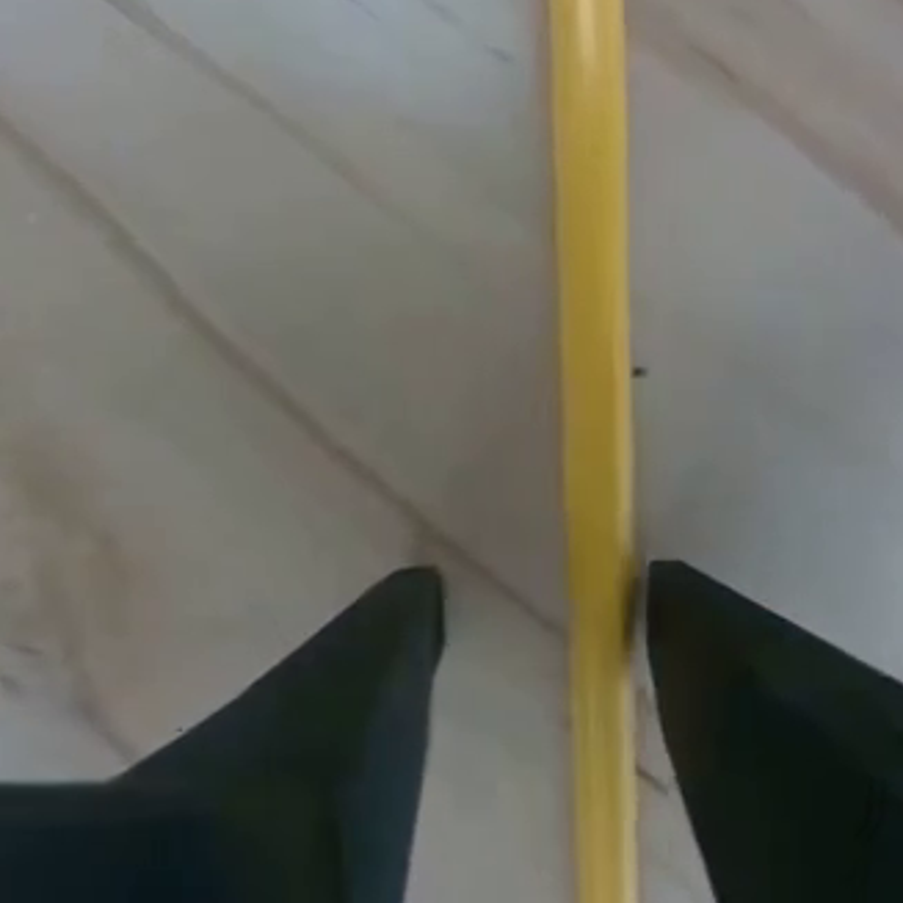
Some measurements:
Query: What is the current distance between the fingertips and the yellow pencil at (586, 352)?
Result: About 0.031 m
